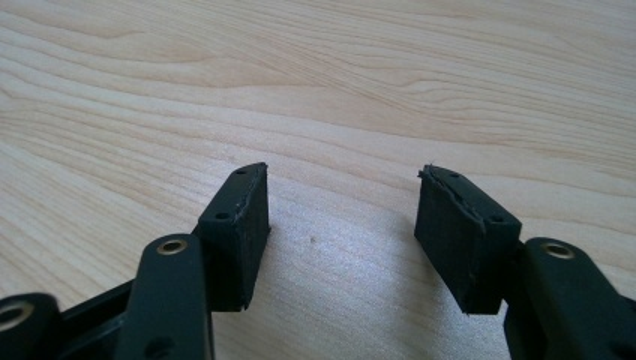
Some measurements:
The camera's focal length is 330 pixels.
The surface at (371, 54) is how far from the camera? Measure in cm. 16.5 cm.
Tell me the distance from the camera to the surface at (69, 287). Measure in cm. 9.7 cm.
Where along the depth axis is the surface at (48, 135), counting from the camera? Measure in cm. 13.1 cm.
Tell me if the surface at (158, 234) is nearer to the camera than 4.4 cm. Yes or no? No.
Quick one: depth of the surface at (335, 87)? Measure in cm. 15.0 cm.
